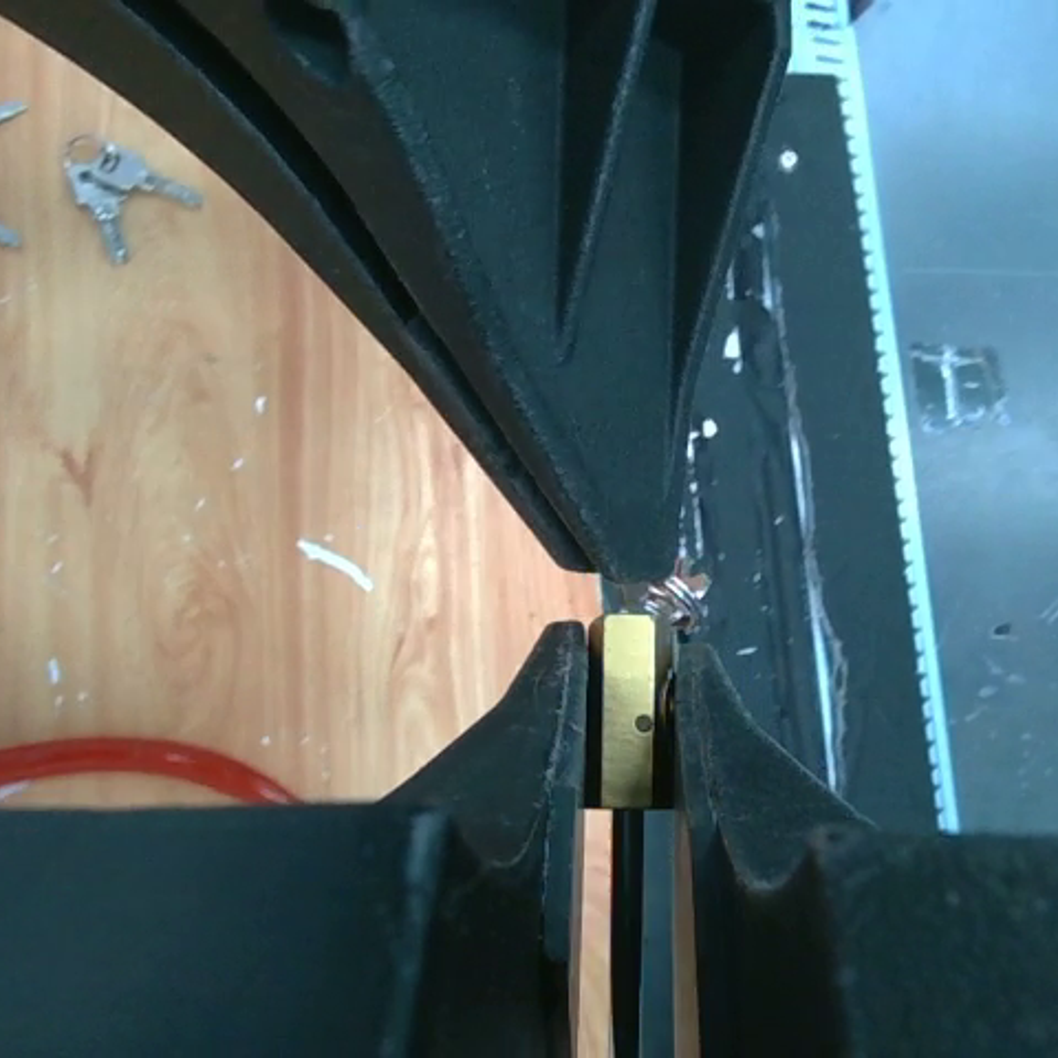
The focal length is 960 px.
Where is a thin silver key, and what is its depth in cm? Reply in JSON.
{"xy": [98, 197], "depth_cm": 37.4}
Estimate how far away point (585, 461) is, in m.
0.121
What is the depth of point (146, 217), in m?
0.381
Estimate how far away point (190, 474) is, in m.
0.371
